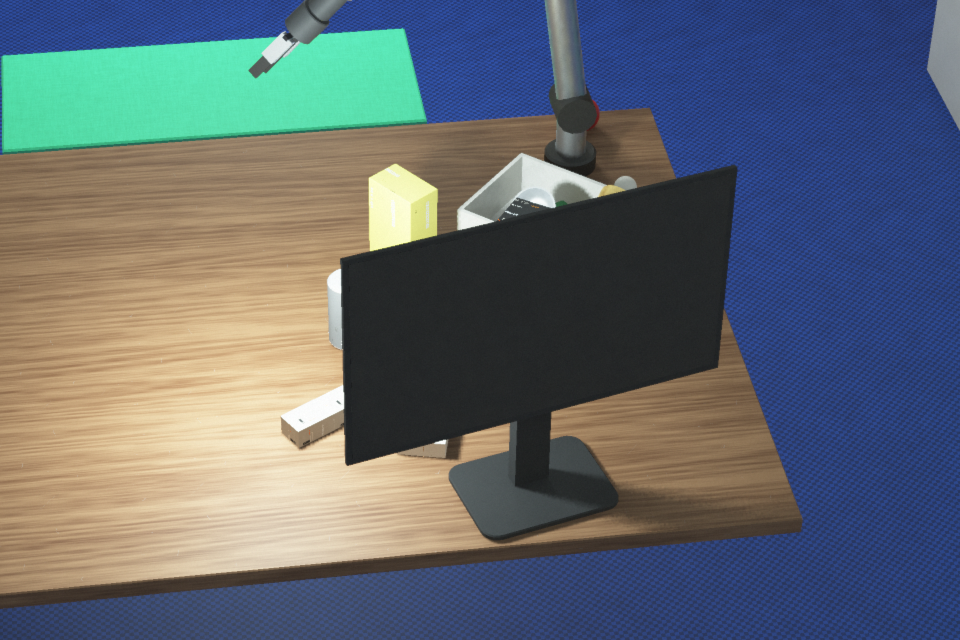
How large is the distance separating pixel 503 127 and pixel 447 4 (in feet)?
6.302

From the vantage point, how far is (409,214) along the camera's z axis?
4.026m

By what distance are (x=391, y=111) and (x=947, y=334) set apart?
1.274m

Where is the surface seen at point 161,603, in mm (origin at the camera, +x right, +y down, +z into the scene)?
(-593, 528, 4653)

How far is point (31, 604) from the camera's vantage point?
355.3cm

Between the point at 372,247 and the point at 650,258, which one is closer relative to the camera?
the point at 650,258

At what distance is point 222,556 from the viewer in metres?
3.600

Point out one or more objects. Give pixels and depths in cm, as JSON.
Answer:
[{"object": "monitor", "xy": [533, 337], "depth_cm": 353.0}]

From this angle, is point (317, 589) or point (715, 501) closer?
point (715, 501)

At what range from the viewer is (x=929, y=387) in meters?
5.179

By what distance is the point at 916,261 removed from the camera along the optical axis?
18.104 feet

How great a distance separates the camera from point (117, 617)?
462.2cm

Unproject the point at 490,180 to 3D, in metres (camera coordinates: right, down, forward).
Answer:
(0.018, -0.235, 4.213)

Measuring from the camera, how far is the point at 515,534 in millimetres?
3637

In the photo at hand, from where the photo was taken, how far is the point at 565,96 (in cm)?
425.8

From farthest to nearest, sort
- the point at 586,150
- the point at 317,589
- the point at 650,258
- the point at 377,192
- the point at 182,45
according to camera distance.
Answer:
the point at 182,45 > the point at 317,589 > the point at 586,150 > the point at 377,192 > the point at 650,258

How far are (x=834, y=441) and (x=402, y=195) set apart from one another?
4.564ft

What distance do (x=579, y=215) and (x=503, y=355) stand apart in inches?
9.50
